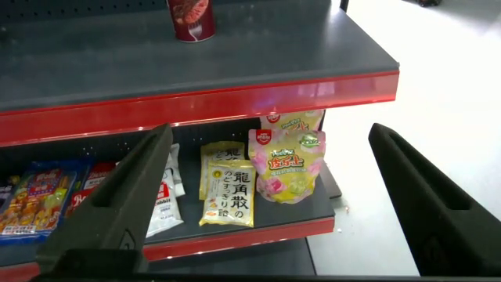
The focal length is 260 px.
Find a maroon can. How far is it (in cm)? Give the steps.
Location: (197, 16)
Edge pixels: (173, 21), (213, 21)
Apparent span = 213 - 173 = 40 px
Real span ≈ 5.8 cm
Depth = focal length * real span / apparent span = 260 * 5.8 / 40 = 37.7 cm
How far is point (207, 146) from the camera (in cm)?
78.7
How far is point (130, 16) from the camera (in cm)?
49.5
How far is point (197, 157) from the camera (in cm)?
77.9
